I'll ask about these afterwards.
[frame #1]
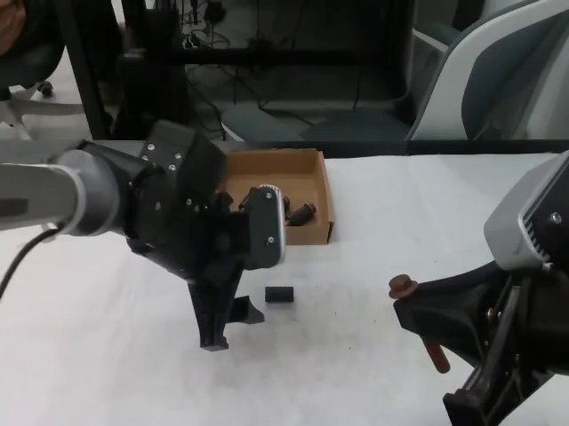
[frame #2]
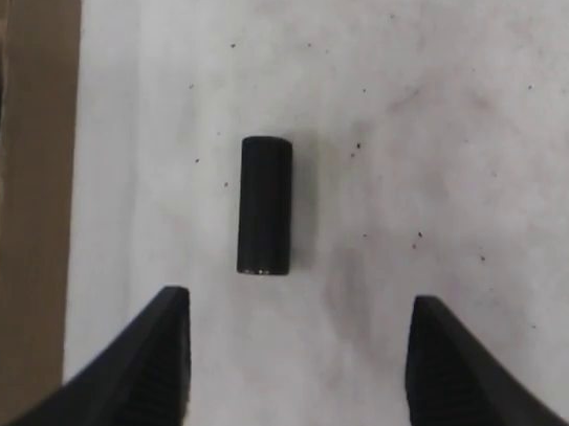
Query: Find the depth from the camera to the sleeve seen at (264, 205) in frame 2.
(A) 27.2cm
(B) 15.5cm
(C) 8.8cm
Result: B
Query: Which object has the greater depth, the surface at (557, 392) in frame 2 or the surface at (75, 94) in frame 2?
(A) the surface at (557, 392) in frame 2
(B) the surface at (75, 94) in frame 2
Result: B
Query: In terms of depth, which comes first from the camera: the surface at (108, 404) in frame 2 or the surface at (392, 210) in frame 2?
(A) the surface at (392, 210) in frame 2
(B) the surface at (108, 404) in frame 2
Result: B
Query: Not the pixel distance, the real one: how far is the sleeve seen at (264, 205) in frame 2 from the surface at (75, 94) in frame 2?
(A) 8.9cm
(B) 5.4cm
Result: A
